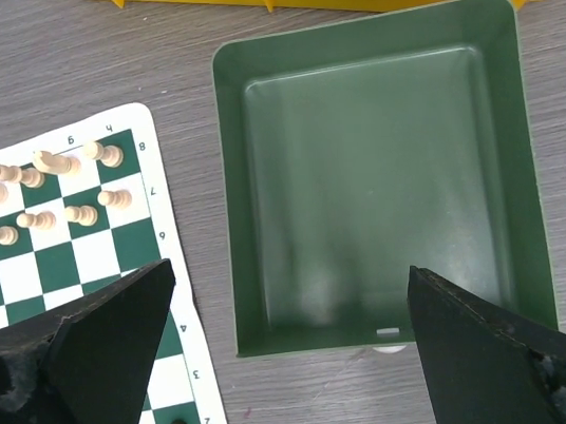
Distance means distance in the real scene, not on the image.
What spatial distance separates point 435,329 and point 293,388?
0.21 meters

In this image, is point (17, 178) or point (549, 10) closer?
point (549, 10)

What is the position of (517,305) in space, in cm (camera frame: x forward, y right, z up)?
(26.6, 15.6, -6.2)

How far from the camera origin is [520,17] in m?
0.28

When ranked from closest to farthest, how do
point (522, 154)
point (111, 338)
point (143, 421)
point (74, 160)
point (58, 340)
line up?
point (58, 340) < point (111, 338) < point (522, 154) < point (143, 421) < point (74, 160)

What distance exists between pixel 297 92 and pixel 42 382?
0.27 metres

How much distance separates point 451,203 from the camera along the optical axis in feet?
0.93

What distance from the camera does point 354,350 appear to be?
0.29 metres

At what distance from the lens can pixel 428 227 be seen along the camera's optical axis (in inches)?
11.28

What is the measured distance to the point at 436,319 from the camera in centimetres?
11.8

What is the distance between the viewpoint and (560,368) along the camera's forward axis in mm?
63

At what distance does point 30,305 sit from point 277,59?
28.3 centimetres

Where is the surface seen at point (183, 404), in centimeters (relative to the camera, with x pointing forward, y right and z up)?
(31.5, -7.7, -14.9)

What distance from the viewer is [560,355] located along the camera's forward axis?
2.59 inches

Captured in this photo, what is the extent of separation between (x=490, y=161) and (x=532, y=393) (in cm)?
23.9

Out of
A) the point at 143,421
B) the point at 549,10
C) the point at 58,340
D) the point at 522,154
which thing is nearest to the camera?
the point at 58,340

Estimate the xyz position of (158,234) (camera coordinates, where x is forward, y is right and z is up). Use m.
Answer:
(0.328, -0.097, -0.018)

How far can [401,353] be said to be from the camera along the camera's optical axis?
287mm

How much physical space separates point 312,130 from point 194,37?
0.12 metres

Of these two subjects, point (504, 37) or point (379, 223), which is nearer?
point (504, 37)

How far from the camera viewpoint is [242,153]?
0.986 feet

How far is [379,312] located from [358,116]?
0.14 metres

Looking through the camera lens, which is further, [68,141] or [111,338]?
[68,141]
